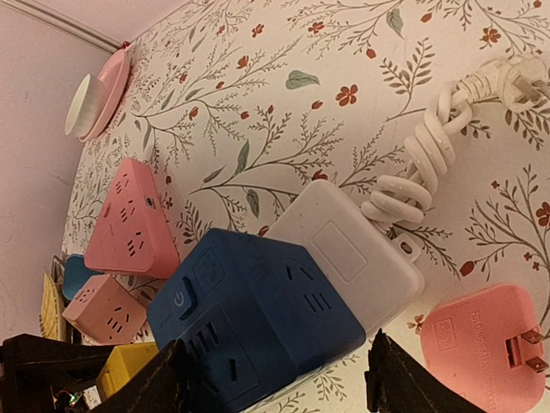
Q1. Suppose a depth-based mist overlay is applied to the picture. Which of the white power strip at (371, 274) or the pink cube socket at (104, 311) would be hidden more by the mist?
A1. the pink cube socket

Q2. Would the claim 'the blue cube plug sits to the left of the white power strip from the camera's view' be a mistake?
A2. no

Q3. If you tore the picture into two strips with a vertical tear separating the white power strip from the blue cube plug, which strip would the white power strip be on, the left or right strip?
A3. right

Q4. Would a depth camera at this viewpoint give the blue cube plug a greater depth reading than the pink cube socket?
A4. no

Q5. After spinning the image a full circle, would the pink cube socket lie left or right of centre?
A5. left

